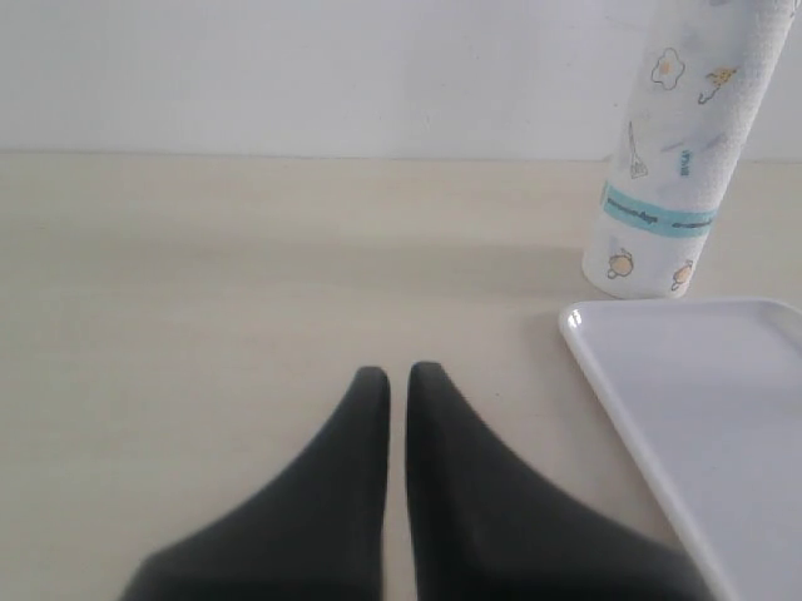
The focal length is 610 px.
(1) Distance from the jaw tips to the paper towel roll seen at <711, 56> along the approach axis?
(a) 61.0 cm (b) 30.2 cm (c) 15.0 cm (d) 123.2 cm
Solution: b
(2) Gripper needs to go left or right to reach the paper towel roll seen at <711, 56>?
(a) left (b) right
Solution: b
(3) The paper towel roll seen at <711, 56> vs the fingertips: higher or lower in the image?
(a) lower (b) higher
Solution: b
